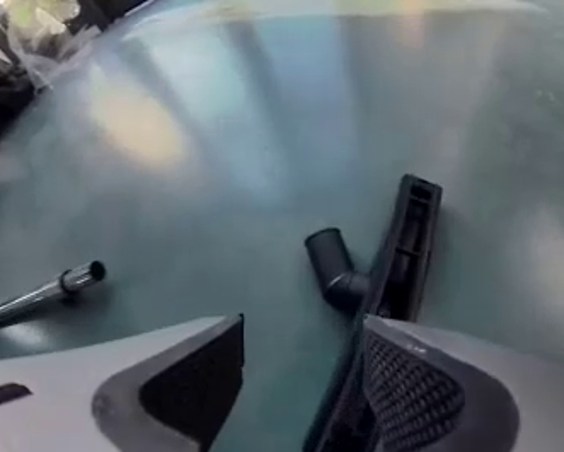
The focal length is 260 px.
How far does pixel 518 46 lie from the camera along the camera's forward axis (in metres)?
0.297

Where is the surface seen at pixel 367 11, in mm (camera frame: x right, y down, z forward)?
(193, -494, 453)

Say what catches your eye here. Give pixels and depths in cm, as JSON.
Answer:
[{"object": "nozzle", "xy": [391, 265], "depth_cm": 16.0}]

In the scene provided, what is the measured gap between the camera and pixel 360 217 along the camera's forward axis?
282 mm

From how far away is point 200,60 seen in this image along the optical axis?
0.553m

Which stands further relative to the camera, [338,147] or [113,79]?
[113,79]

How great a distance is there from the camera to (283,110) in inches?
15.23

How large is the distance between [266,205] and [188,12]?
995 millimetres

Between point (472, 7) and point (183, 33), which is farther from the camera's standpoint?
point (183, 33)

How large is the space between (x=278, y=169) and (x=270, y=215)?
6.9 cm

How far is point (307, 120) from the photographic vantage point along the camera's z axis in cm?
36.3

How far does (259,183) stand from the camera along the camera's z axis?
1.122ft

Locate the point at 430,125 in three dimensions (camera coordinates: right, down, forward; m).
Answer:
(0.200, -0.133, 0.297)

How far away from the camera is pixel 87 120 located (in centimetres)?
63.0

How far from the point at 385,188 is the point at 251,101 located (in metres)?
0.285

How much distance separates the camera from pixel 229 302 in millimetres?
290

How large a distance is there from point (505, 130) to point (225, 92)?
1.568 ft
